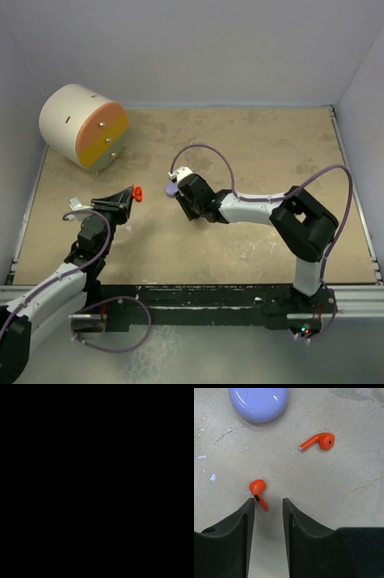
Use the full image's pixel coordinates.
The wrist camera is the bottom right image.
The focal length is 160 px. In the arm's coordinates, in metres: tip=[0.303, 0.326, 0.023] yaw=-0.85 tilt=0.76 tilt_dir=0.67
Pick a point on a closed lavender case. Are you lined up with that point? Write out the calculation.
Closed lavender case: at (258, 401)
Spot straight below the gripper: (268, 499)
Error right in the picture ≈ -0.008 m
Error up in the picture ≈ 0.086 m
Picture right, in the arm's axes = (cos(yaw), sin(yaw)) = (cos(-0.85), sin(-0.85)) = (0.660, -0.751)
Picture up, in the arm's axes = (-sin(yaw), cos(yaw)) = (0.751, 0.660)
Move = error right × picture right + error up × picture up = -0.008 × (0.660, -0.751) + 0.086 × (0.751, 0.660) = (0.059, 0.063) m
Target = tip + move = (0.303, 0.326) + (0.059, 0.063) = (0.362, 0.389) m
Length of the move = √(0.059² + 0.063²) = 0.086 m
Lined up (within 0.02 m)? 0.086 ≥ 0.02, so no
